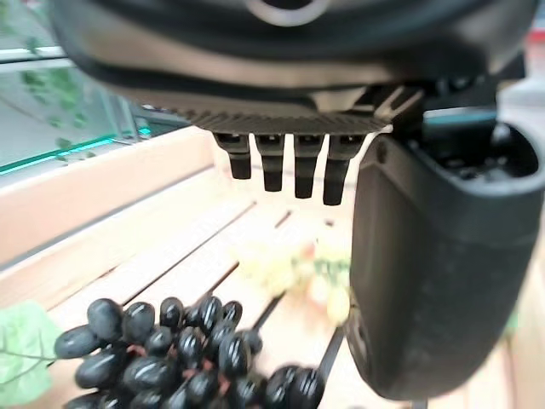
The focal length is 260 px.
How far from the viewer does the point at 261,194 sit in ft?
1.243

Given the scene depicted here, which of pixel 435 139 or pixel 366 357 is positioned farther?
pixel 366 357

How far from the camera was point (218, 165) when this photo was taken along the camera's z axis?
0.399m

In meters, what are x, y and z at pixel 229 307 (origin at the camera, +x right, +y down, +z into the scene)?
(-0.044, 0.072, 0.197)

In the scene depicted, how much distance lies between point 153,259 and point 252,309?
0.431 ft

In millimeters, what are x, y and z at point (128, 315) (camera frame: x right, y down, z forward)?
(-99, 64, 161)

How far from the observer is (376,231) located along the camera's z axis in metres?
0.078

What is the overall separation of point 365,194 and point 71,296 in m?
0.285

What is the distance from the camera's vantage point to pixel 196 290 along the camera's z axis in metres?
0.239

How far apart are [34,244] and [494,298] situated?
339 mm

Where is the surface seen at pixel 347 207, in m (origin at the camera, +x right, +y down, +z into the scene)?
(0.080, -0.007, 0.336)

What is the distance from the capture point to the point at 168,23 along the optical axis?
4.4cm

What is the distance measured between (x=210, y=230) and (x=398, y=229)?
278 millimetres

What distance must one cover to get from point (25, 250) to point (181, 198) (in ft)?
0.524

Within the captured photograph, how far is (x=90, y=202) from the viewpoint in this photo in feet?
0.919

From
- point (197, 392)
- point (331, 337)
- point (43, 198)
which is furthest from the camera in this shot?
point (43, 198)

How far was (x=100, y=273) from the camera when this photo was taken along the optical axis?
0.868 feet

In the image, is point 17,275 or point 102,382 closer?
point 102,382

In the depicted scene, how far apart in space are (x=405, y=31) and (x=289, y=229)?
0.915 feet

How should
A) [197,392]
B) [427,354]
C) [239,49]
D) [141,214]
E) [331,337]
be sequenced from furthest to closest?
1. [141,214]
2. [331,337]
3. [197,392]
4. [427,354]
5. [239,49]

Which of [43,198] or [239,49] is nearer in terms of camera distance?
[239,49]

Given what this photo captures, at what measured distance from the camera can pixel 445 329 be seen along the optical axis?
0.067 m

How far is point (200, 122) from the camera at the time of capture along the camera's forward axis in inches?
2.84
